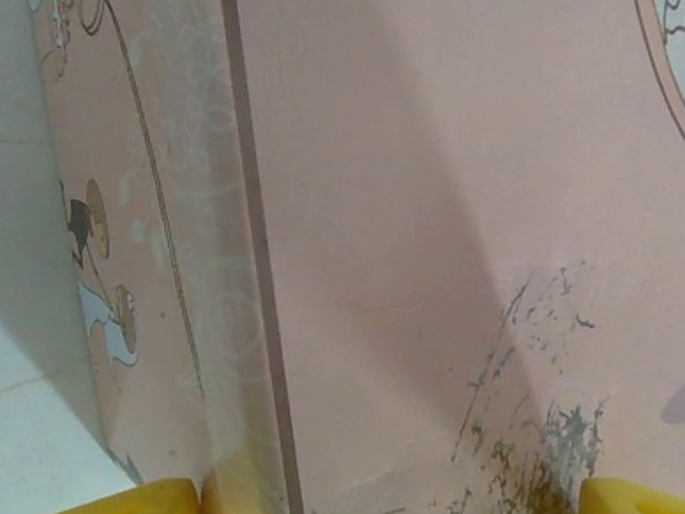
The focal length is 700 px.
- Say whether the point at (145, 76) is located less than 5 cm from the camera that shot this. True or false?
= false
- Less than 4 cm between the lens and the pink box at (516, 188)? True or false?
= false
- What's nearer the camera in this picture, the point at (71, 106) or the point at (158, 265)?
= point at (158, 265)
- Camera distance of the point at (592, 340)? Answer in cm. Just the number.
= 9.0
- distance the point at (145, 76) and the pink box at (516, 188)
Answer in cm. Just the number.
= 4.4
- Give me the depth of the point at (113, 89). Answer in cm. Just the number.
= 8.9
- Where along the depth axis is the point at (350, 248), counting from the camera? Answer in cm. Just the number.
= 7.1
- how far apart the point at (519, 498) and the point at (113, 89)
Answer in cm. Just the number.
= 7.2
